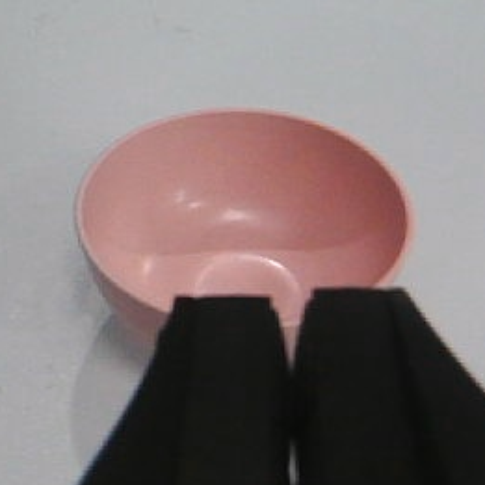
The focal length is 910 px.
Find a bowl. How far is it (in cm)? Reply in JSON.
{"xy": [220, 199], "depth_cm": 41.7}
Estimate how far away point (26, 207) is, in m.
0.44
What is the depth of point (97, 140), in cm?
48.7
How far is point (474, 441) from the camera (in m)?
0.08
